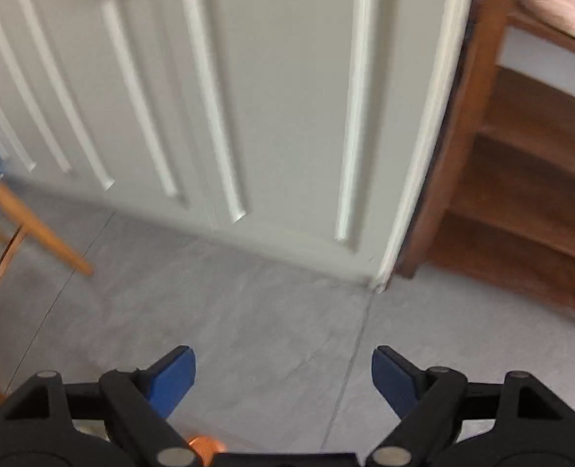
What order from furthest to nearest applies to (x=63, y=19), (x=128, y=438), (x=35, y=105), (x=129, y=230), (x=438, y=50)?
1. (x=129, y=230)
2. (x=35, y=105)
3. (x=63, y=19)
4. (x=438, y=50)
5. (x=128, y=438)

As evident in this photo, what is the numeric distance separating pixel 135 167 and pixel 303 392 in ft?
1.956

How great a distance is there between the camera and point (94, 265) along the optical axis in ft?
3.025

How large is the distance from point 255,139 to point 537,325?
80.4 centimetres

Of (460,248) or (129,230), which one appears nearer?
(460,248)

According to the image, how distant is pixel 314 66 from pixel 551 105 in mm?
486

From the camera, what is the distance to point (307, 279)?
869mm

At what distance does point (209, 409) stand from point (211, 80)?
0.624m

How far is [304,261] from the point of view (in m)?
0.807

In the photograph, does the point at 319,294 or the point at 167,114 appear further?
the point at 319,294

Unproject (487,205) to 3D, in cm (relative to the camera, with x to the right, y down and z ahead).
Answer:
(39.1, -6.4, 64.3)

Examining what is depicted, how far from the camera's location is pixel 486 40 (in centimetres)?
37.1

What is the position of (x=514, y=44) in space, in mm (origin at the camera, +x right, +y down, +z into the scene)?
(447, -389, 558)

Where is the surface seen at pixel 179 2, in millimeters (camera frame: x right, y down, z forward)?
(-139, -307, 399)

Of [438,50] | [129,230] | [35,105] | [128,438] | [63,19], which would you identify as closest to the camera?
[128,438]

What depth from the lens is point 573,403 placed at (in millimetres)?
624

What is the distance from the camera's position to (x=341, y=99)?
0.455m

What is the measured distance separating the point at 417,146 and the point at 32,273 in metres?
1.072

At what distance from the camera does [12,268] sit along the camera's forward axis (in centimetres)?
93.1

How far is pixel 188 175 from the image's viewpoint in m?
0.697

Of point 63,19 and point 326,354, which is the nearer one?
point 63,19

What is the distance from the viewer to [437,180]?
22.50 inches

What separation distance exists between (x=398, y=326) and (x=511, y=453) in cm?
78.1
